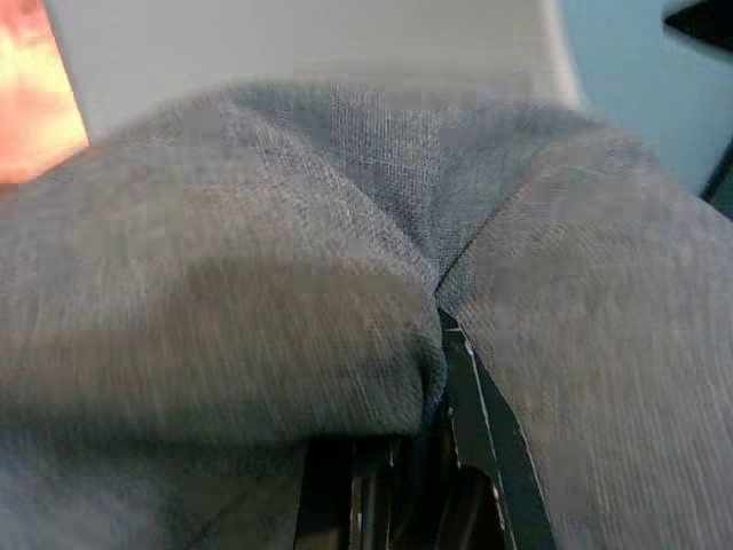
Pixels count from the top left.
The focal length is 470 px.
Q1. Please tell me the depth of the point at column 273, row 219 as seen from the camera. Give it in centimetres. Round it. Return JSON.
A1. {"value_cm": 8}

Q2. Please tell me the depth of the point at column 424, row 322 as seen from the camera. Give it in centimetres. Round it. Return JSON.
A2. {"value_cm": 7}

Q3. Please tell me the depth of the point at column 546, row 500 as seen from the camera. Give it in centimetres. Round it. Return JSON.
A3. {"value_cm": 7}

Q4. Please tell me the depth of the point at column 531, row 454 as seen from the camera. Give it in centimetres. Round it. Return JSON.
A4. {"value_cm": 8}

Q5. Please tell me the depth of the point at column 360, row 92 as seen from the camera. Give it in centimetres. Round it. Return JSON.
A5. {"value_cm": 11}

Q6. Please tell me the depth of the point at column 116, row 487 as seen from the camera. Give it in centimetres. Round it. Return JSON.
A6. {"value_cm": 8}

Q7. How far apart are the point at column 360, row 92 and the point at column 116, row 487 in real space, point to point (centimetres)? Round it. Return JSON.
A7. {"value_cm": 10}

